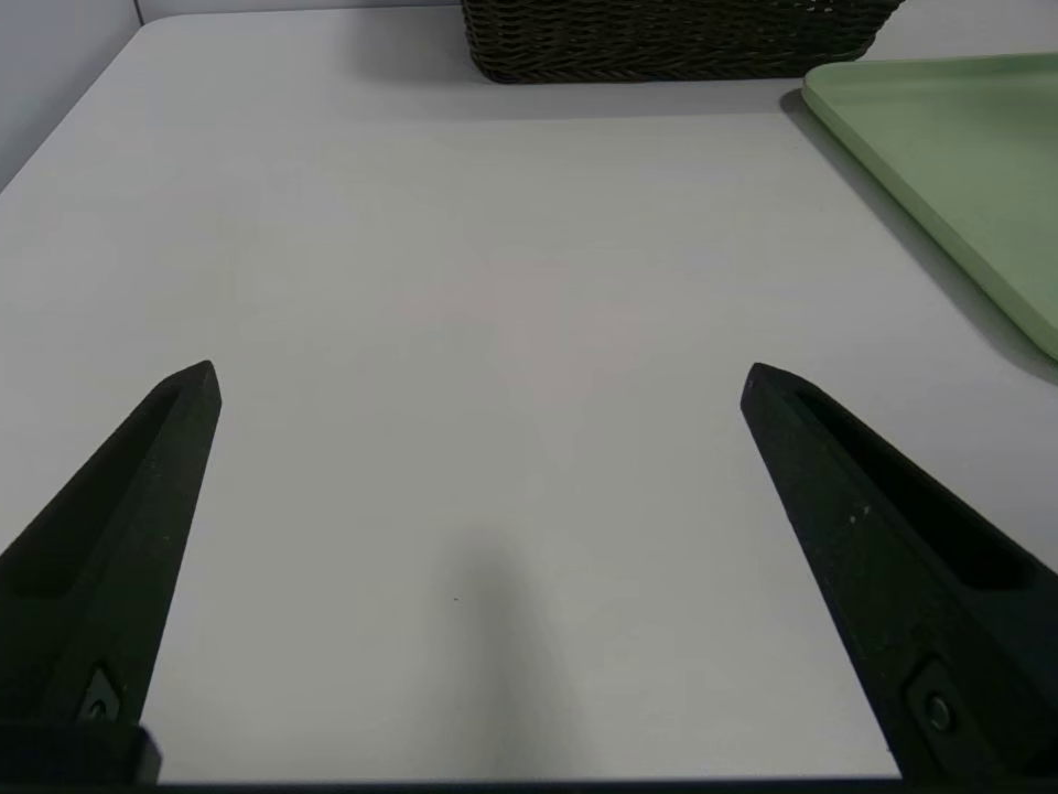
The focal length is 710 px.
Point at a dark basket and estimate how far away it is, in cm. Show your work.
Pixel: (670, 44)
Opposite edges: (467, 42), (873, 42)
Apparent size = 873 - 467 = 406 px
Actual size ≈ 23.9 cm
Distance = focal length · actual size / apparent size = 710 · 23.9 / 406 = 41.8 cm
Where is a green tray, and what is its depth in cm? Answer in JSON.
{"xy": [991, 165], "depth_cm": 34.2}
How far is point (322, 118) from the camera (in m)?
0.414
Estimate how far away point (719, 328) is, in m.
0.269
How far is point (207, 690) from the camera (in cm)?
17.8
